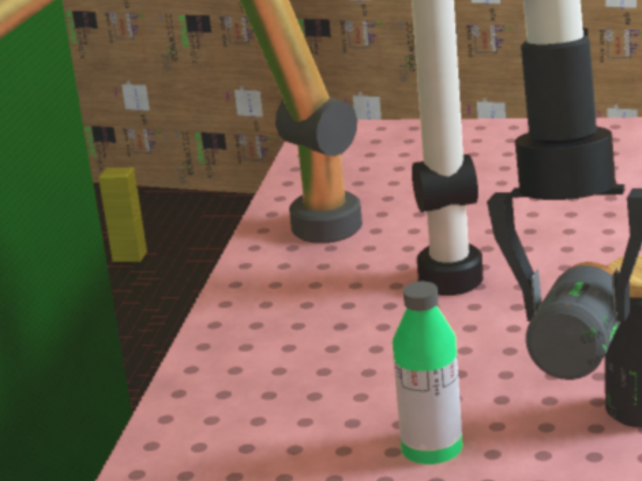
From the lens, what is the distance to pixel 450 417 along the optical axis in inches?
53.83

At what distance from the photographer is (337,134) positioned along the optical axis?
1.76 metres

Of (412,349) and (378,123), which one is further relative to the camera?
(378,123)

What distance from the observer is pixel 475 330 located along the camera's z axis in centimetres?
159.0

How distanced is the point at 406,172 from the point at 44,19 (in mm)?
546

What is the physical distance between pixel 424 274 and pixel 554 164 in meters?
0.53

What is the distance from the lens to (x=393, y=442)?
1.42m

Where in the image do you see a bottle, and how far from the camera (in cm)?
[427,379], 134.2 cm

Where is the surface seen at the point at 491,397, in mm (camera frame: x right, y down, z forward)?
(163, 150, 1472)

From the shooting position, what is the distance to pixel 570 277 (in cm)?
122.3

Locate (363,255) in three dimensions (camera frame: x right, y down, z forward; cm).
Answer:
(4.9, 1.7, 176.9)

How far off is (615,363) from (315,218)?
0.51 meters

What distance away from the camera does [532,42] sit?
115.0 cm

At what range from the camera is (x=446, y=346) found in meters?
1.34

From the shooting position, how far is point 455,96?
5.195ft
